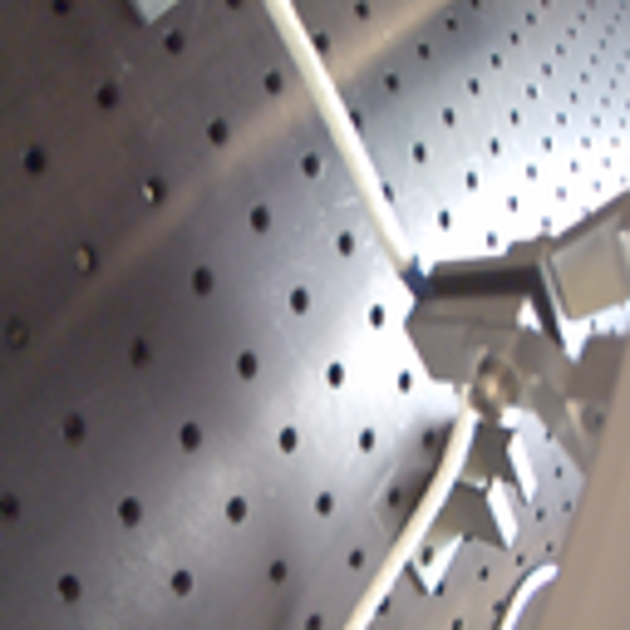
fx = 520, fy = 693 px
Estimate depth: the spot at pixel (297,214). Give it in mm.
Around 167 mm.

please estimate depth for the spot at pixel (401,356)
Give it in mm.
Around 196 mm.

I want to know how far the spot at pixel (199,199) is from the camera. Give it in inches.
Around 5.8 in.

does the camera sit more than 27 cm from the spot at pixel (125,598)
No.

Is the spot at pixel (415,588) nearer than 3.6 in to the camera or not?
No.

